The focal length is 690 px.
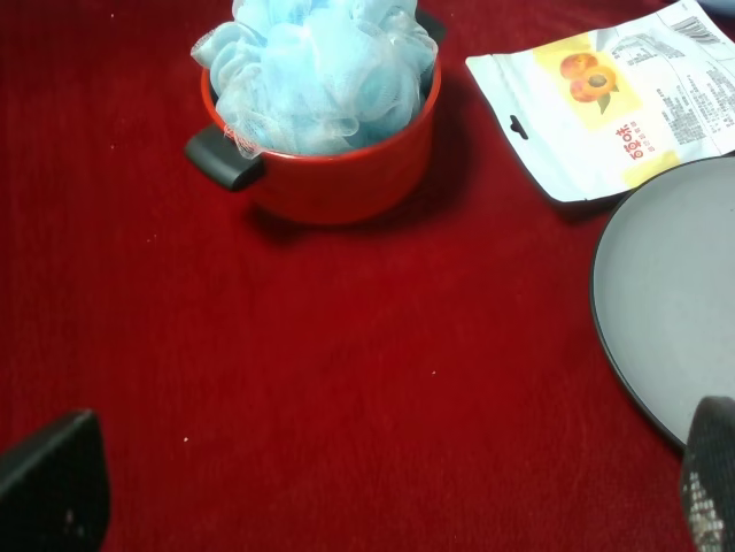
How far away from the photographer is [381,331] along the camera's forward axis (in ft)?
1.360

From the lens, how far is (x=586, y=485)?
0.360 metres

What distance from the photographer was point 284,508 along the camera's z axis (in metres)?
0.356

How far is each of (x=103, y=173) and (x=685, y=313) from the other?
391mm

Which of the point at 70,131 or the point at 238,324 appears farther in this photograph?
the point at 70,131

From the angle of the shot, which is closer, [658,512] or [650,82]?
[658,512]

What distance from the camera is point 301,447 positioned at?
375mm

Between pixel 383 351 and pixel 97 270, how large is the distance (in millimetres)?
191

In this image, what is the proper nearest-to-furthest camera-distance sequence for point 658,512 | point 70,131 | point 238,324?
point 658,512
point 238,324
point 70,131

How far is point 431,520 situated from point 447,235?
0.183 m

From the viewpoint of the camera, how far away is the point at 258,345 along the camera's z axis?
1.349ft

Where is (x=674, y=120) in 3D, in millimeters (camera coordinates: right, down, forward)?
(205, -108, 479)

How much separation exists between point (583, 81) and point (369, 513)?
33.0cm

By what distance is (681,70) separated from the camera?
0.496m

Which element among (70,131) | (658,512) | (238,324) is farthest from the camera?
(70,131)

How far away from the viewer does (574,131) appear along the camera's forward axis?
1.558 feet

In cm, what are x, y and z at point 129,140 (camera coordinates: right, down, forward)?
(-17.7, -10.1, 50.8)

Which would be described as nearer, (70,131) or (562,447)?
(562,447)

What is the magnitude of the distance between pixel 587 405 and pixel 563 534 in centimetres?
7.2

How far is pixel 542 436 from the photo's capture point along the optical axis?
376mm

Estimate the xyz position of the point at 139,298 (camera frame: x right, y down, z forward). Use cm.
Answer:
(-14.4, 1.1, 43.2)

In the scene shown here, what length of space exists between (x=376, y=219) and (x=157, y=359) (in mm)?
164

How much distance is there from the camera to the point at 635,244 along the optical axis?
1.415ft
